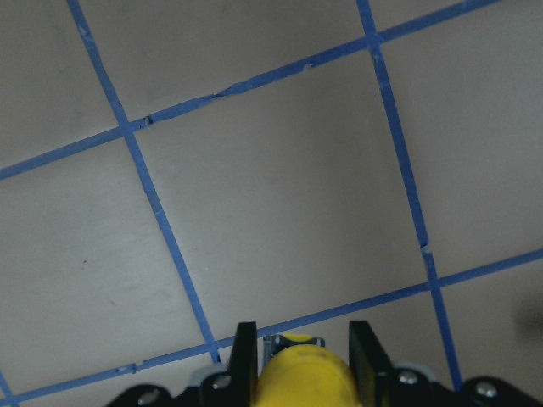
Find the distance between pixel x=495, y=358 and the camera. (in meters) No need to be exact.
0.41 m
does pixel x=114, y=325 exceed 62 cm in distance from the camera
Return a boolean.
false
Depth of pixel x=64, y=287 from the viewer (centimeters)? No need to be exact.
41 cm
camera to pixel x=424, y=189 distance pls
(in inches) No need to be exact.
15 in
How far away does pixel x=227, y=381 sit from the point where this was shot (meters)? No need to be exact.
0.11 m
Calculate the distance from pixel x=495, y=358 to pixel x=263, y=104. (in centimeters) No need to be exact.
36 cm
